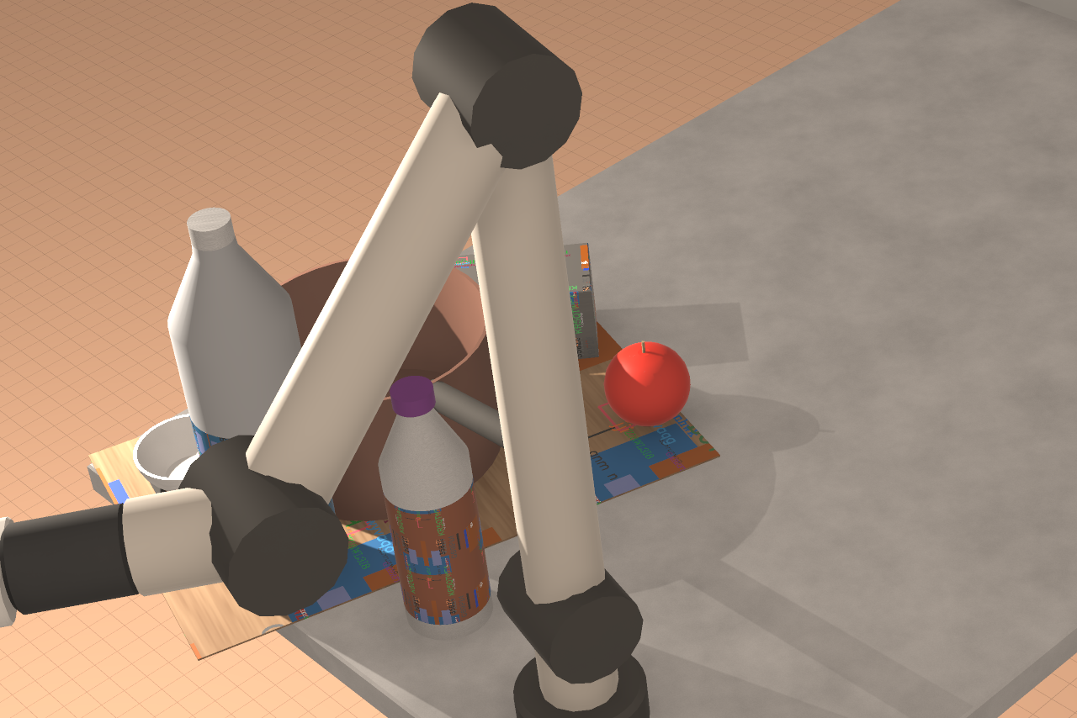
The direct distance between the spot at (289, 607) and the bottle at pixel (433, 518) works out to 0.38 m.
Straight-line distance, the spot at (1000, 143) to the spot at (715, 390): 0.44 m.
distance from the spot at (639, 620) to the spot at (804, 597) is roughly 0.20 m
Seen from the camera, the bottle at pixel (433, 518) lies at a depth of 1.63 m.
